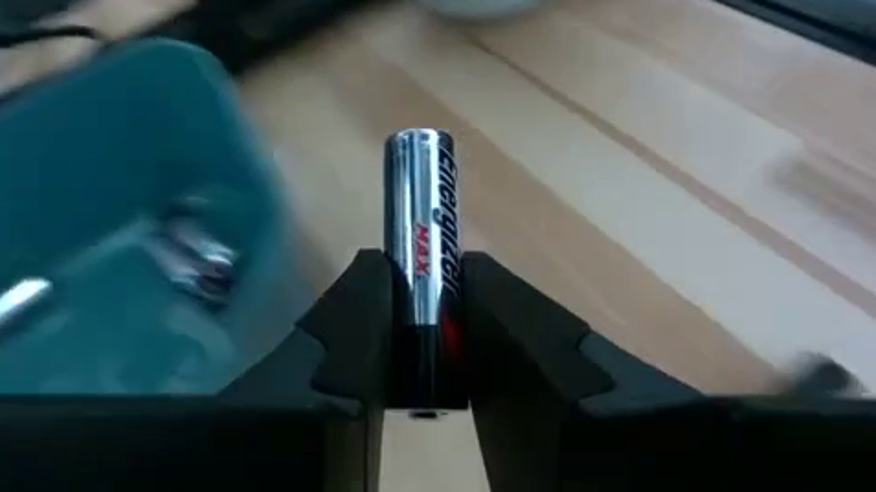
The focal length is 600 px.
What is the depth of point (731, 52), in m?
0.273
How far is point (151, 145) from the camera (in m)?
0.262
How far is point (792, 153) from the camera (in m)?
0.231
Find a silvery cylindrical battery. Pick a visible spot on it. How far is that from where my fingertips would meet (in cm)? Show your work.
Where the fingertips would meet: pixel (422, 275), depth ≈ 11.0 cm
Silvery cylindrical battery: pixel (421, 245), depth ≈ 9.7 cm
Ahead = object depth - fingertip depth = 9.7 - 11.0 = -1.3 cm
Right of the fingertips ≈ -0.1 cm
Down from the fingertips ≈ -0.7 cm
Total distance = √(ahead² + right² + down²) = √((-1.3)² + (-0.1)² + (-0.7)²) = 1.5 cm
